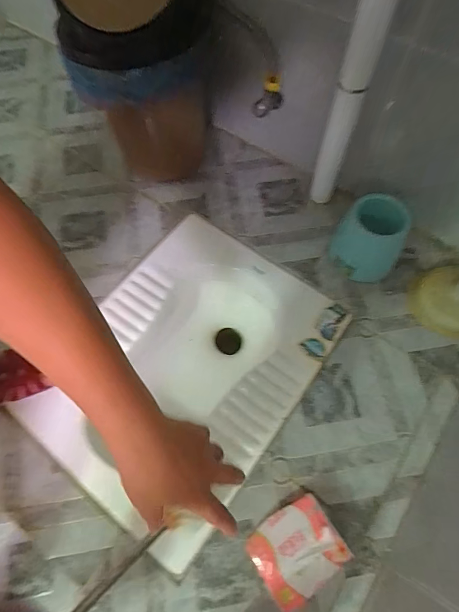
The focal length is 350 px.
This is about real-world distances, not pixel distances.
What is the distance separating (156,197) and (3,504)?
2.050 feet

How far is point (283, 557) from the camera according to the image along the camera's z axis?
0.467 metres

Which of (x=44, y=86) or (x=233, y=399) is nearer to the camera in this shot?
(x=233, y=399)

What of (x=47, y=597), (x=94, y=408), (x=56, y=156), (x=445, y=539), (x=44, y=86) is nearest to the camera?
(x=94, y=408)

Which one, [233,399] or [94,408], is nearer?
[94,408]

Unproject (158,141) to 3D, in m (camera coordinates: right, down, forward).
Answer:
(-0.177, -0.411, 0.883)

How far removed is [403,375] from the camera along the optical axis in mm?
612

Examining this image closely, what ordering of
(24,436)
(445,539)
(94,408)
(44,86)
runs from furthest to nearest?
1. (44,86)
2. (24,436)
3. (445,539)
4. (94,408)

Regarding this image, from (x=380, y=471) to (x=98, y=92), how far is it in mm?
773

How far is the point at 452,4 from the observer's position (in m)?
0.434

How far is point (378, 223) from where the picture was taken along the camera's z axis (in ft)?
2.007

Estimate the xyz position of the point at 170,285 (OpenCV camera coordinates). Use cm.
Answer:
(-11.6, -4.1, 70.2)

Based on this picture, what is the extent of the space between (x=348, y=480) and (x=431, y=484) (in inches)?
4.90

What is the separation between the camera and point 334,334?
647mm

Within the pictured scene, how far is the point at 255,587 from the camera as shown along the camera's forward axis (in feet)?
1.629

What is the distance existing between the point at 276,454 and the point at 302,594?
0.177 meters

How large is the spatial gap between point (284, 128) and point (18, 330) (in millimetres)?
662

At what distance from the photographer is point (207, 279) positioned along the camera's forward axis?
72.6cm

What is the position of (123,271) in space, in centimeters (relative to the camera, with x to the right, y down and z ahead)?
(-21.2, -6.9, 71.1)

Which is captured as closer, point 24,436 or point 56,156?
point 24,436

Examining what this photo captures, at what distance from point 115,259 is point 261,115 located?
42.0 centimetres

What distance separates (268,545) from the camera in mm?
481

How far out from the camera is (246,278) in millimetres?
716
